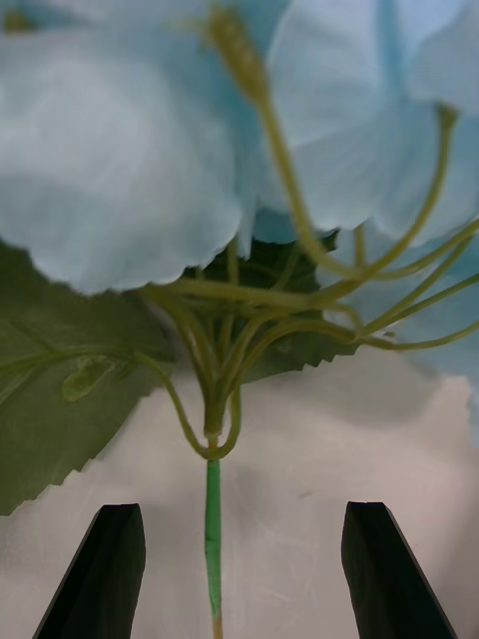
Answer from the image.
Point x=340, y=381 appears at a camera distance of 12 cm.
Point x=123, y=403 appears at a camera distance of 11 cm.
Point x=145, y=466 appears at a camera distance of 12 cm.
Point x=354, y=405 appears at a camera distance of 13 cm.
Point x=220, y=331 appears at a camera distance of 11 cm.
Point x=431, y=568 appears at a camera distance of 14 cm.
